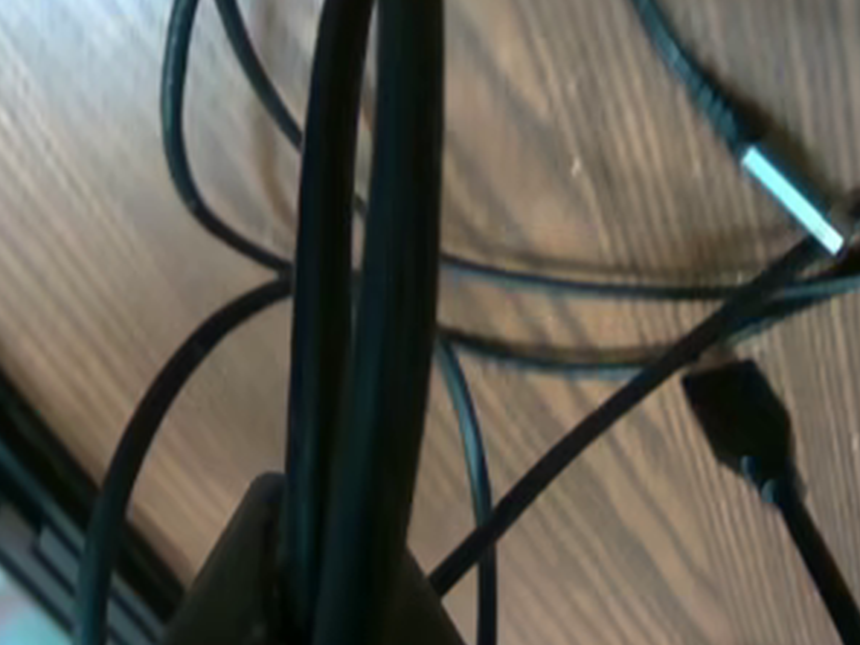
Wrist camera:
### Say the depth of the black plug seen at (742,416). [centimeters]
23.5cm

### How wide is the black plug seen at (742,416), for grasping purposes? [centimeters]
2.0cm

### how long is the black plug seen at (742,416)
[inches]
1.4in

